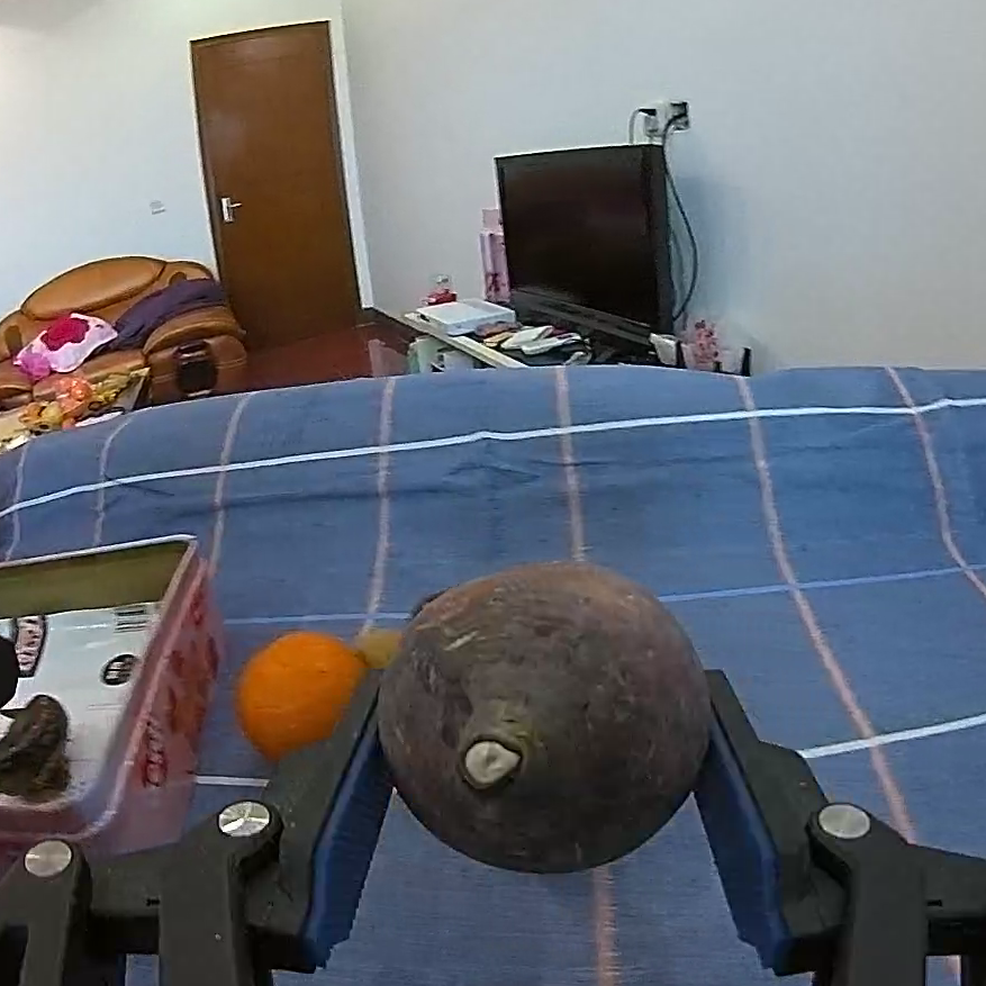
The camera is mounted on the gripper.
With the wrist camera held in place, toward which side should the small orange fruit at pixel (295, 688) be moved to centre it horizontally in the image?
Right
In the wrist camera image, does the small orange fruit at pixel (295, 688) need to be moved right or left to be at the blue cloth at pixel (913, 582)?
Right
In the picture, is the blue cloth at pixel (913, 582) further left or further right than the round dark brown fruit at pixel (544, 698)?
Right
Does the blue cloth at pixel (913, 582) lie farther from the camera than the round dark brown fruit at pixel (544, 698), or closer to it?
Farther
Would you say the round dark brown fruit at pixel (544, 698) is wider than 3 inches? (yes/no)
No
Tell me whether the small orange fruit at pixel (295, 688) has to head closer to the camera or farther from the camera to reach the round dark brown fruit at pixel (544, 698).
Closer
